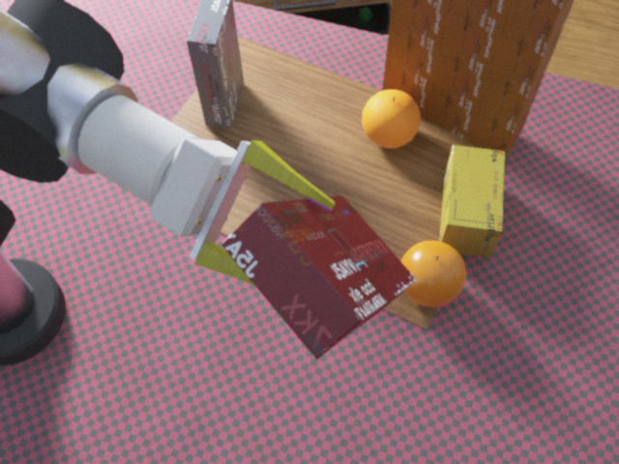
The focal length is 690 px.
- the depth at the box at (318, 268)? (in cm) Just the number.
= 39.1
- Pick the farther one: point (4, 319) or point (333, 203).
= point (4, 319)
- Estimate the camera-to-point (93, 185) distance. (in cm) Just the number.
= 95.3
